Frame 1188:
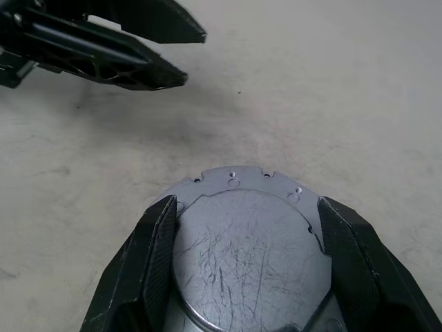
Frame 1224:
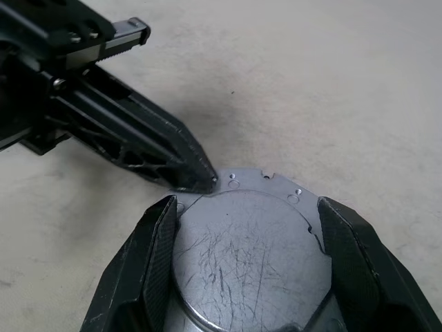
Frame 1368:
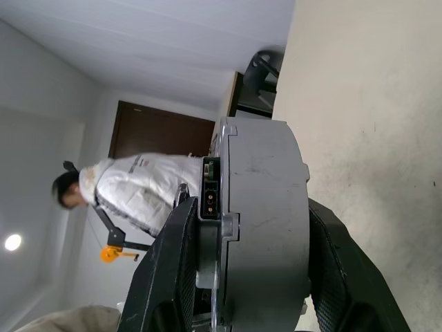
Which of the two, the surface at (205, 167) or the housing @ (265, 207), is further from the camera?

surface at (205, 167)

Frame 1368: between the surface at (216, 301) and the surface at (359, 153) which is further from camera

surface at (359, 153)

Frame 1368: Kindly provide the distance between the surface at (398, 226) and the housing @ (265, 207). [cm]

13.4

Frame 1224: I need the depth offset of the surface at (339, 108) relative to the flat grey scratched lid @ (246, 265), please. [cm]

11.9

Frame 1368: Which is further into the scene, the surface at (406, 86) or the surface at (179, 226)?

surface at (406, 86)

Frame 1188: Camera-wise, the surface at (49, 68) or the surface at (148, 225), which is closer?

surface at (148, 225)

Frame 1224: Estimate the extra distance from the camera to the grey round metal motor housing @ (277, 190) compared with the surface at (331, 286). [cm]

2.9

